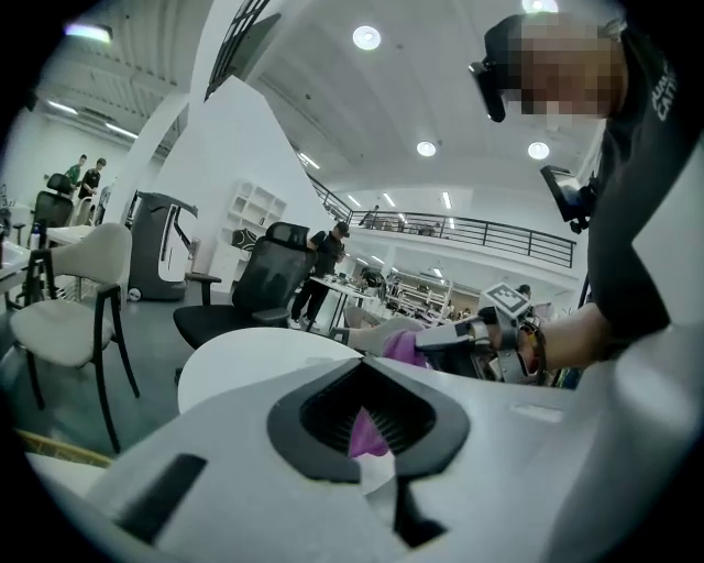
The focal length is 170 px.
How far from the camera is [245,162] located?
2200 millimetres

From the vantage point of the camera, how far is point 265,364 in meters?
0.334

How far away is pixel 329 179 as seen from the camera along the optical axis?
6.423m

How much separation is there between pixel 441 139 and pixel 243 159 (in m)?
5.081

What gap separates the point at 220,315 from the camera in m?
0.827

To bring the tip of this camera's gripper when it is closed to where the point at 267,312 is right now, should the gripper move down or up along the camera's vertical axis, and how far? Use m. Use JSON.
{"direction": "down", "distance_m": 0.100}

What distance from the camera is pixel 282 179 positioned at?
282.4cm

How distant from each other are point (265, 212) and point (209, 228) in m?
1.037

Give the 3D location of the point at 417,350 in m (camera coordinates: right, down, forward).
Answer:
(0.084, 0.102, 0.219)

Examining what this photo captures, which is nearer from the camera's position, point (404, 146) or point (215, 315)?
point (215, 315)

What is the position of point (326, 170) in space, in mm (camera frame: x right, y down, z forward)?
(-1342, -4524, 6187)

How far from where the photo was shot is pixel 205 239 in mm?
2083

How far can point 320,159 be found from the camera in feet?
18.694

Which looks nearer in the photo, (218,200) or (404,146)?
(218,200)

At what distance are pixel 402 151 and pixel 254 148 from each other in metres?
4.444

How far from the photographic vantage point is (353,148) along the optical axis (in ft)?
16.428

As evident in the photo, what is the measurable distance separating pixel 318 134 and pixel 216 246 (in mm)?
5224

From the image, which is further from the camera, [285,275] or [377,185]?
[377,185]

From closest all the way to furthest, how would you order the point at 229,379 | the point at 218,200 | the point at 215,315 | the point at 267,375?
1. the point at 229,379
2. the point at 267,375
3. the point at 215,315
4. the point at 218,200

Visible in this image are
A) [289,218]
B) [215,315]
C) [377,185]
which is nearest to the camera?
[215,315]

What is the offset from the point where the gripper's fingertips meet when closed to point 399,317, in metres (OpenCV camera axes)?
(0.240, 0.176, 0.850)

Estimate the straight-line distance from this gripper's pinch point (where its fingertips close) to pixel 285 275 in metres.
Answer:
1.062

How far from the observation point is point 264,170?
250.5 cm

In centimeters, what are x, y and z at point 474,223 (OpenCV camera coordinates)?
(355.5, -168.7, 434.9)

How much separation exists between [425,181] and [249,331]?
6010mm

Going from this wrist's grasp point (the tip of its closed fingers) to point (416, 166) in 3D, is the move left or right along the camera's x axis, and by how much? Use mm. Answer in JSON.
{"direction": "right", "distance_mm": 1894}

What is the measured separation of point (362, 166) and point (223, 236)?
5.385 m
